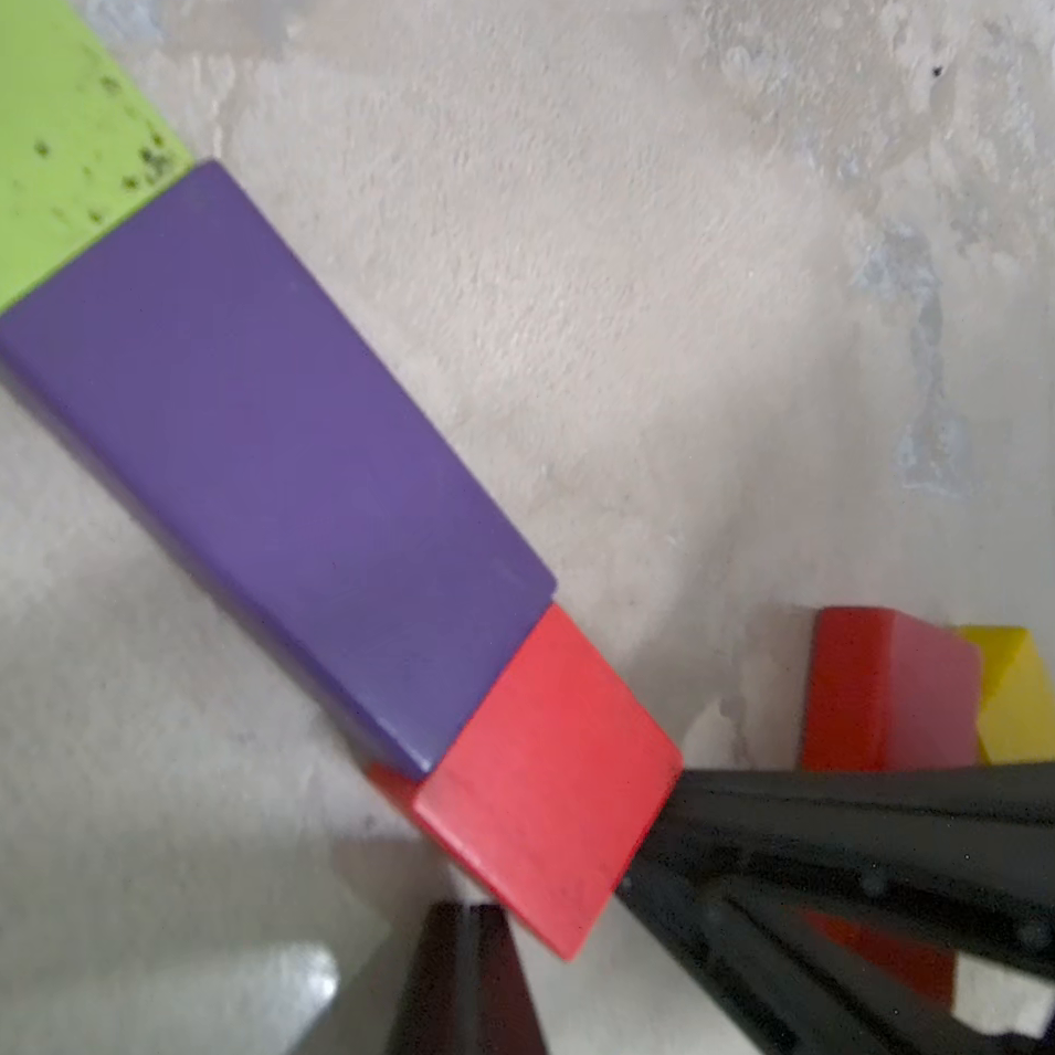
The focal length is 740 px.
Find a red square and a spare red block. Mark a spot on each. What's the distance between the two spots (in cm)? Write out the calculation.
Red square: at (550, 787), depth ≈ 9.1 cm
Spare red block: at (882, 684), depth ≈ 12.9 cm
Offset across the image ≈ 6.2 cm
Depth offset = 12.9 - 9.1 = 3.8 cm
Distance = √(offset across the image² + depth offset²) = √(6.2² + 3.8²) = 7.3 cm
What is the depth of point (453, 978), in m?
0.08
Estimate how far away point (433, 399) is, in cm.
10.4
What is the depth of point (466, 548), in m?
0.09
